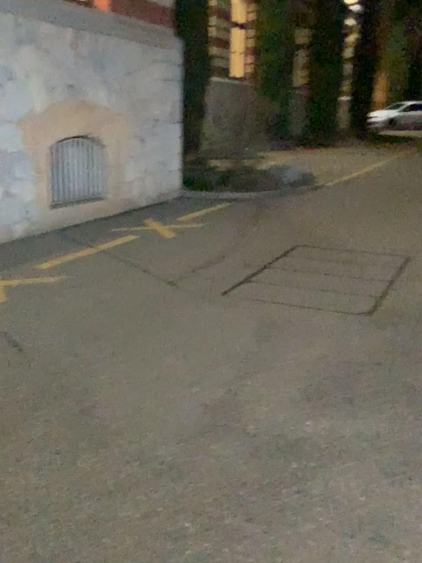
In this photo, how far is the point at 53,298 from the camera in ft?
16.1

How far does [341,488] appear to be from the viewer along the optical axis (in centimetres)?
280

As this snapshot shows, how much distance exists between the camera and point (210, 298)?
497cm

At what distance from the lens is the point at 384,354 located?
4.20 m

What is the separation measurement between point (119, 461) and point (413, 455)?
1.28m

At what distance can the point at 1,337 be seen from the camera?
168 inches

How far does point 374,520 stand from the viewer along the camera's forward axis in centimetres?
260

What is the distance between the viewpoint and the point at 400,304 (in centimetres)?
492

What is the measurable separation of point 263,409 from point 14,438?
120 cm

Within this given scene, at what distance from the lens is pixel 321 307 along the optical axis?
4859mm

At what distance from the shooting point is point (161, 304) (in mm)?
4826

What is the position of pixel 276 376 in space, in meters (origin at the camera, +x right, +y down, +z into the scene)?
(0.36, 0.53, 3.86)

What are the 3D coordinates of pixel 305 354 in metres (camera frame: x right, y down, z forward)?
(0.56, 0.43, 4.17)

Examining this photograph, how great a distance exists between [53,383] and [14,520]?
3.95 feet

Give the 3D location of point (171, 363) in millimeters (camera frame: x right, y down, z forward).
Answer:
(-227, 470, 3968)
